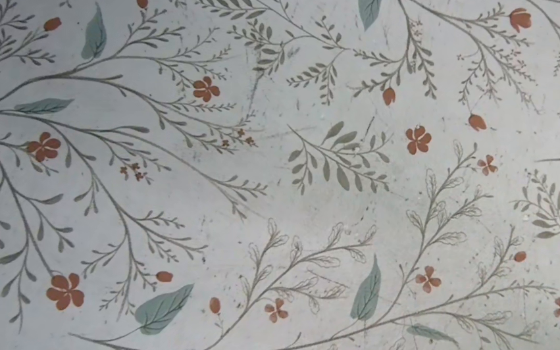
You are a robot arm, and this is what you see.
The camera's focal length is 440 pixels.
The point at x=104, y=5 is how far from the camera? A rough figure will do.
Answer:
0.31 m
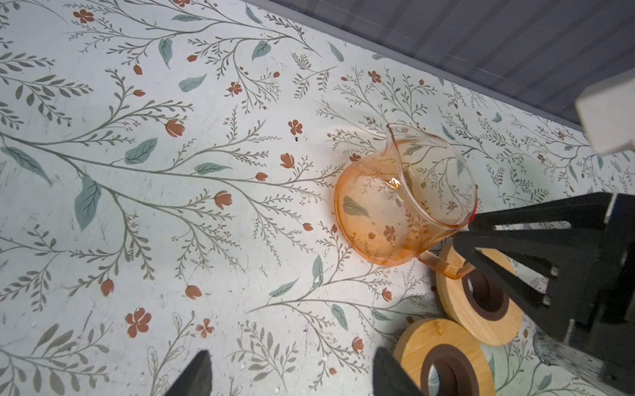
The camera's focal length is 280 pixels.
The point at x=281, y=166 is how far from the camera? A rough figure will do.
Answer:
0.27 m
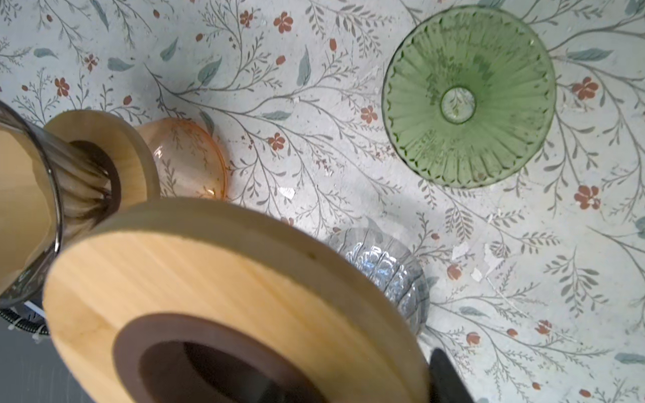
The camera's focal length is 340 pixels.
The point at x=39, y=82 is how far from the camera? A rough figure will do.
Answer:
0.39 m
